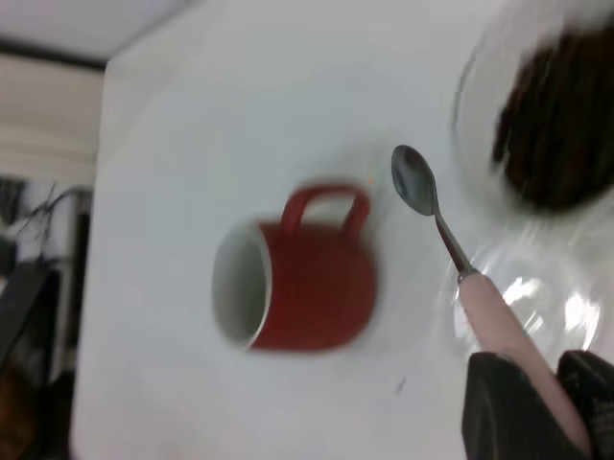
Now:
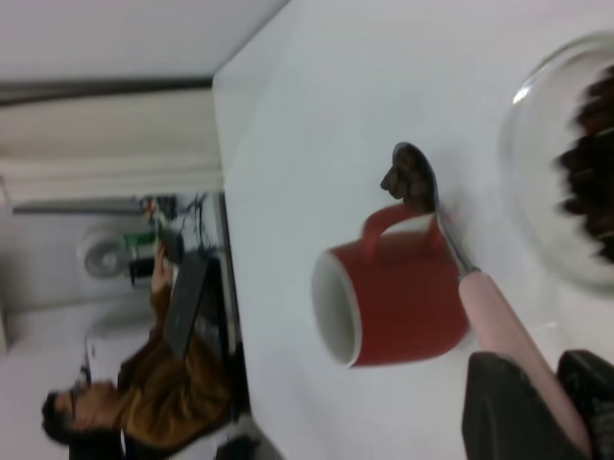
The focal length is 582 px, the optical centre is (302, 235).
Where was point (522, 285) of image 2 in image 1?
[427, 277]
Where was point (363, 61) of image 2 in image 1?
[291, 61]
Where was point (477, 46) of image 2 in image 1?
[415, 52]
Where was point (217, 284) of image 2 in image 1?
[55, 297]
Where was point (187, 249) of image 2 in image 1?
[22, 259]
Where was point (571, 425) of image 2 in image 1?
on the gripper
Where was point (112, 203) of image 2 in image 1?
out of view
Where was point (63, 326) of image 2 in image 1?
out of view
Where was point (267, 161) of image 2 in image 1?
[156, 157]
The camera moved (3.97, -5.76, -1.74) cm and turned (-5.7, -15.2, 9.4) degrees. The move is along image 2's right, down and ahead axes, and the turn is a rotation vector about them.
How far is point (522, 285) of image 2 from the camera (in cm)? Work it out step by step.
In image 1: (427, 277)
Lens distortion: small
With the camera's turn undone = (427, 277) rotated by (5.7, 15.2, -9.4) degrees = (603, 184)
Disparity in y = 184 − 285 = -101 px
Pixels from centre = 184 − 235 = -51 px
Depth = (focal length × move down − pixels from centre × move ahead) ÷ disparity = (582 × (-5.76) − (-51) × (-1.74)) ÷ (-101) = (-3352.32 − 88.74) ÷ (-101) = -3441.06 ÷ (-101) = 34.1 cm
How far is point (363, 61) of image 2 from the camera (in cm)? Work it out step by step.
In image 1: (291, 61)
Lens distortion: small
With the camera's turn undone = (291, 61) rotated by (5.7, 15.2, -9.4) degrees = (415, -18)
Disparity in y = -18 − 61 = -79 px
Pixels from centre = -18 − 235 = -253 px
Depth = (focal length × move down − pixels from centre × move ahead) ÷ disparity = (582 × (-5.76) − (-253) × (-1.74)) ÷ (-79) = (-3352.32 − 440.22) ÷ (-79) = -3792.54 ÷ (-79) = 48.0 cm
